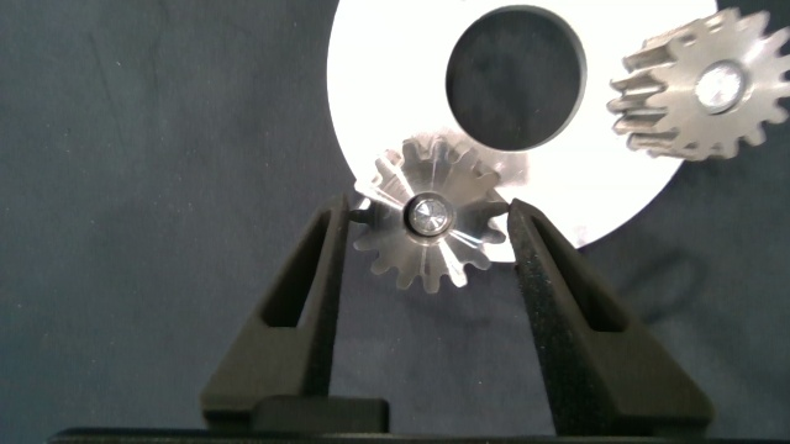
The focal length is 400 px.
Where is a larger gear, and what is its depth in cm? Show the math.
Pixel: (430, 225)
Edges: (430, 139), (430, 291)
Apparent span = 291 - 139 = 152 px
Physical span ~ 4.7 cm
Depth = focal length * physical span / apparent span = 400 * 4.7 / 152 = 12.4 cm
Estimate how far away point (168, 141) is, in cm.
16.1
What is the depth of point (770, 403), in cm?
17.8
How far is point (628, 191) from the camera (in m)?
0.155
